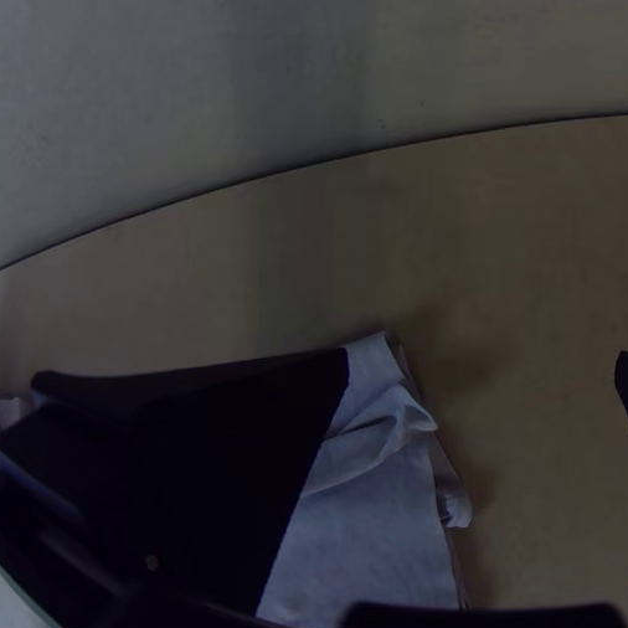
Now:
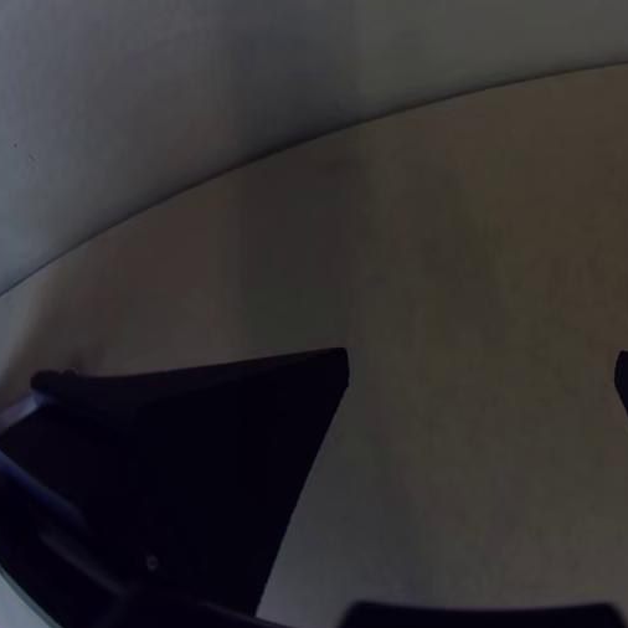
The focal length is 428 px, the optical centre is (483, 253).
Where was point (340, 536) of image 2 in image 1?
[372, 557]
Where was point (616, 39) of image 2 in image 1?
out of view
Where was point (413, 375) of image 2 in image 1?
[453, 414]
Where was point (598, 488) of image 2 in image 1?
[612, 524]
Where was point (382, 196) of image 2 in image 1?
[428, 229]
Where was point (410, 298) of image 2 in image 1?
[453, 338]
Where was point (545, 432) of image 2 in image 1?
[571, 473]
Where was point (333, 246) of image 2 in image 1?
[375, 275]
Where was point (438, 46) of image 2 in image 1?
[495, 77]
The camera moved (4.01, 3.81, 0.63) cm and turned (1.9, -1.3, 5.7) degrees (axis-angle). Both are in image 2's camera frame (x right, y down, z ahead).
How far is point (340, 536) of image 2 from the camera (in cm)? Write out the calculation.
Same point in image 1: (372, 557)
Lens distortion: too large to triangulate
Estimated depth ≈ 20.5 cm
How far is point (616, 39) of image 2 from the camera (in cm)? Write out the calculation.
Same point in image 1: out of view, so can't triangulate
Estimated depth ≈ 35.0 cm
